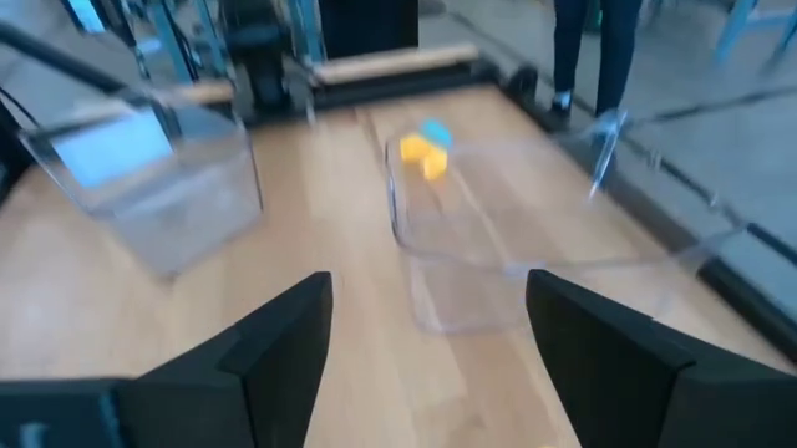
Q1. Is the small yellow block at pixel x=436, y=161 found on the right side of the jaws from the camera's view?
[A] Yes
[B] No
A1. [A]

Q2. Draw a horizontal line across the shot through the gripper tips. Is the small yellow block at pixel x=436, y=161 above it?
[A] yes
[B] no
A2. [A]

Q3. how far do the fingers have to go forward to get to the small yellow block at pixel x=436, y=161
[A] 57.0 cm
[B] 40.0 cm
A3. [B]

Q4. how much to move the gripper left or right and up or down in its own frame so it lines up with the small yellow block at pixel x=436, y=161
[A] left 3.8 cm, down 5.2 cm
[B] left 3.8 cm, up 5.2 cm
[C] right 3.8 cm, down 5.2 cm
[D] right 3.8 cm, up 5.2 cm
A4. [C]

